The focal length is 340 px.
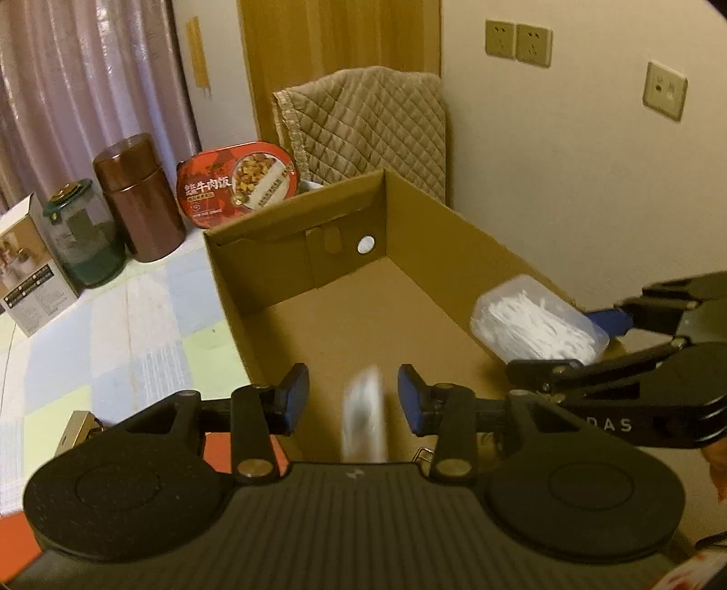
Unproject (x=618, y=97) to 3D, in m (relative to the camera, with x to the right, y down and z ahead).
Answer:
(0.493, -0.363, 0.415)

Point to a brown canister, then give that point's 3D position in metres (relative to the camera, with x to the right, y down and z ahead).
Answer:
(138, 198), at (-0.328, -0.139, 0.425)

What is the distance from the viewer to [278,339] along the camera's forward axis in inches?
14.45

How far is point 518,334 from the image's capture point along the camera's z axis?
0.607ft

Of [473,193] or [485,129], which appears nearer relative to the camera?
[485,129]

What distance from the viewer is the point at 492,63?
0.608 m

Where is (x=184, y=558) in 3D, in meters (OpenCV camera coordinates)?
(-0.026, 0.041, 0.034)

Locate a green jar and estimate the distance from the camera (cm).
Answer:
(86, 236), 40.1 cm

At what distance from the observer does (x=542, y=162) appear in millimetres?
647

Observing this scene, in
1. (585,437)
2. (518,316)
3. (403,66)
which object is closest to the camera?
(585,437)

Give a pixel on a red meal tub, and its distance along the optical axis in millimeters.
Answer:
(239, 182), 505 millimeters

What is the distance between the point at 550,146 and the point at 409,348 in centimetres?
58.6

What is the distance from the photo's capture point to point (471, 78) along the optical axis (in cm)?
67.9

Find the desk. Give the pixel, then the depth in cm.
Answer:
(136, 318), 40.0 cm

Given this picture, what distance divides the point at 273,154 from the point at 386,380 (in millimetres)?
381

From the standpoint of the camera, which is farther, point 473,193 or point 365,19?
point 473,193

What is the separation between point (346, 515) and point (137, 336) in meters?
0.435

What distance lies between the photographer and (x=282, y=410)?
0.100 meters

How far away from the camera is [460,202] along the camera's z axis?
36.25 inches

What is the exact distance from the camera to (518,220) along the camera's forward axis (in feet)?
2.570

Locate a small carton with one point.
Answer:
(32,268)

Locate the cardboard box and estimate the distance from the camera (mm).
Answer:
(364, 313), 388 mm

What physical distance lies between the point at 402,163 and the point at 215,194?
430 millimetres
